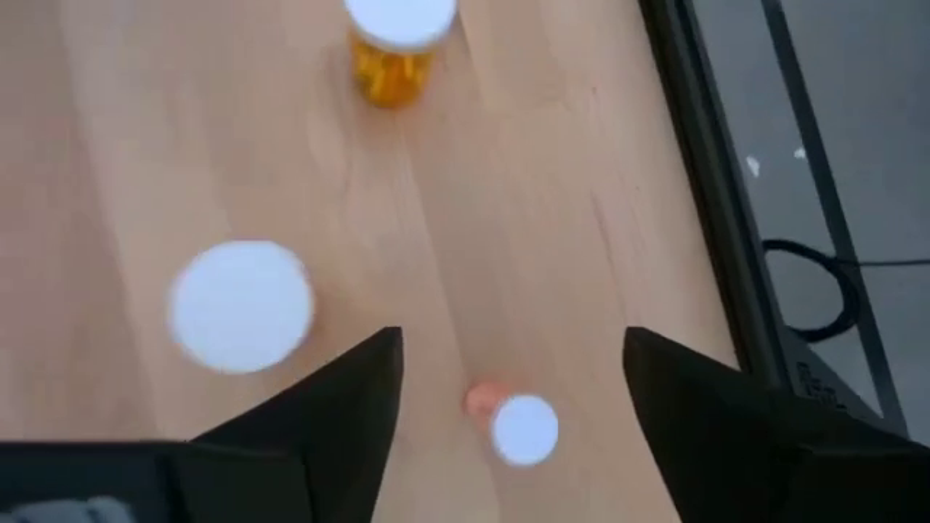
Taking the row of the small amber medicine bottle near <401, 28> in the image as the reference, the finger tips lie below it.
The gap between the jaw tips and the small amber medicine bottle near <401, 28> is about 13.5 centimeters.
